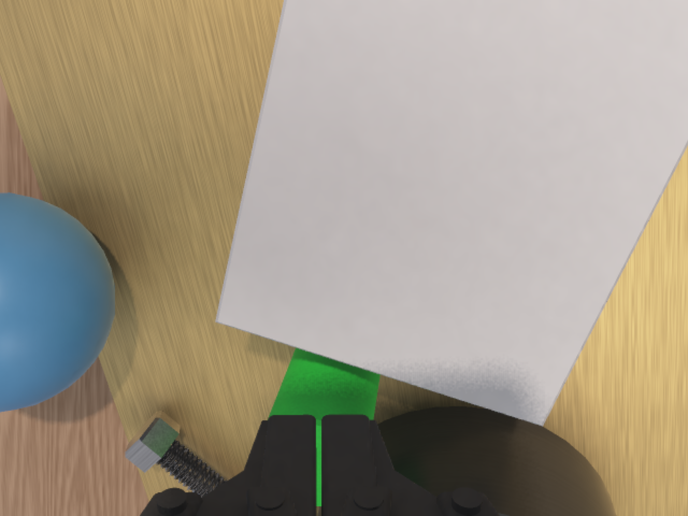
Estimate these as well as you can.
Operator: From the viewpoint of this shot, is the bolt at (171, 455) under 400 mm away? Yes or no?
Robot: Yes
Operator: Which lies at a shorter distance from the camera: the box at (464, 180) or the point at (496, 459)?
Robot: The box at (464, 180), it seems.
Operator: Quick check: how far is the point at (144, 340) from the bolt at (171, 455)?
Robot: Roughly 44 mm.
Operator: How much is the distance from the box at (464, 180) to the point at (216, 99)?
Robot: About 90 mm, straight-line.
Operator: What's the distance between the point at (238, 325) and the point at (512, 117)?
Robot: It's about 83 mm.
